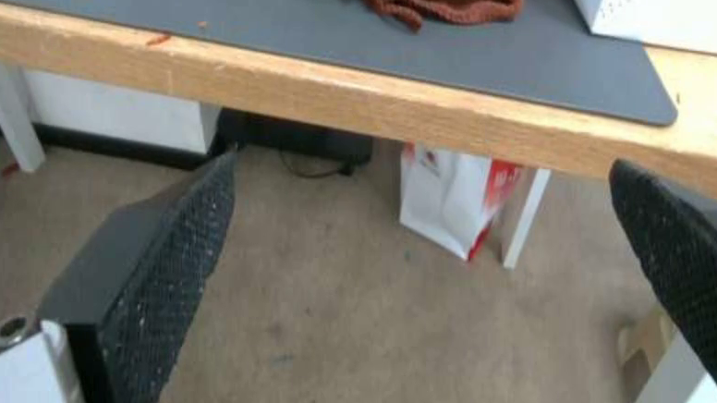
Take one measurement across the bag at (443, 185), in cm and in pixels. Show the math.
True span ≈ 24.8 cm
Edges: (401, 161), (494, 215)
Apparent span = sqrt((494 - 401)^2 + (215 - 161)^2) = 108 px
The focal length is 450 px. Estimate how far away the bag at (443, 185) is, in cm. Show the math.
Distance from the camera = focal length * true span / apparent span = 450 * 24.8 / 108 = 103.3 cm
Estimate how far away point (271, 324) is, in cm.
98.6
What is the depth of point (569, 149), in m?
0.228
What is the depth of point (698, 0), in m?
0.262
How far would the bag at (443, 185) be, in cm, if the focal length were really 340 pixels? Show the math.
Distance from the camera = focal length * true span / apparent span = 340 * 24.8 / 108 = 78.1 cm
